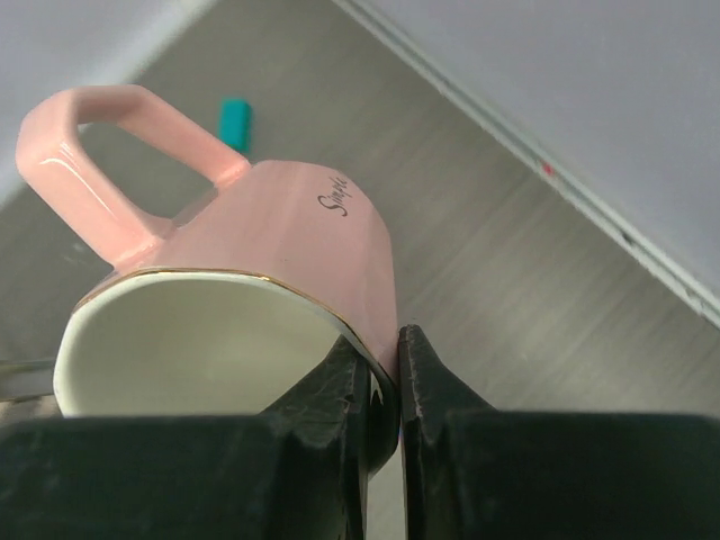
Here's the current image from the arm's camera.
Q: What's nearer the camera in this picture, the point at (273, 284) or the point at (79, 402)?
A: the point at (273, 284)
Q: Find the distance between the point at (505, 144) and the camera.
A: 49.1 cm
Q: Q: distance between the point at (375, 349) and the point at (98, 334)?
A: 6.7 cm
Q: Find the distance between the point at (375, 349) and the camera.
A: 11.2 cm
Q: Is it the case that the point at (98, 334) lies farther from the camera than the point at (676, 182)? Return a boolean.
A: false
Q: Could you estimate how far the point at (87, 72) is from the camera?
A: 57.4 cm
